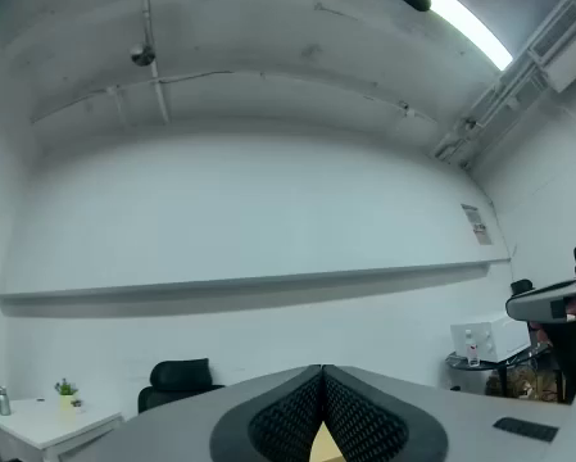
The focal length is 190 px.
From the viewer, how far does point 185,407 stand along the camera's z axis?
0.178 ft

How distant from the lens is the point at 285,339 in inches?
41.17

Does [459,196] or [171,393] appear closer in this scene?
[171,393]

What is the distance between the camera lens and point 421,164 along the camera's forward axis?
6.702ft

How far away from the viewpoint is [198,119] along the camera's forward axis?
1.811 metres

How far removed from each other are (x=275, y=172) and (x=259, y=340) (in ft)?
3.907

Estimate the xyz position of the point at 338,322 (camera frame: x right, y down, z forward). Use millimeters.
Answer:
(317, 594, 1131)

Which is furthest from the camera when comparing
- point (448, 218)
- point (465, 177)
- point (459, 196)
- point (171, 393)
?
point (465, 177)

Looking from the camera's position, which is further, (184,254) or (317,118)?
(317,118)

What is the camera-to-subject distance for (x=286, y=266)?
1.120 m

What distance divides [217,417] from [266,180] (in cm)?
148.3

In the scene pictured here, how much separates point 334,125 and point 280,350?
2172 mm

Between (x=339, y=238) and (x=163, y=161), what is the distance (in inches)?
58.76

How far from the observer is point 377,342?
108.0 centimetres

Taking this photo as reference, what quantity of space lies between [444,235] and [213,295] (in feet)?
6.594

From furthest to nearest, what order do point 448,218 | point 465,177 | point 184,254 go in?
point 465,177
point 448,218
point 184,254

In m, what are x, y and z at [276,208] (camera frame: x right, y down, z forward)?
(-0.079, -0.152, 1.331)

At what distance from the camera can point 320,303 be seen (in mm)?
1190

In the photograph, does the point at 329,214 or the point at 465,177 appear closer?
the point at 329,214

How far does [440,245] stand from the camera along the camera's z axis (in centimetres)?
140.9

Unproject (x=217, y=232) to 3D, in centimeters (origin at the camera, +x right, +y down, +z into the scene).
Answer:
(-42.9, 0.5, 118.2)

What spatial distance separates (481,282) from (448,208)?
37.86 inches

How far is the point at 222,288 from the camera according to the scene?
1169mm
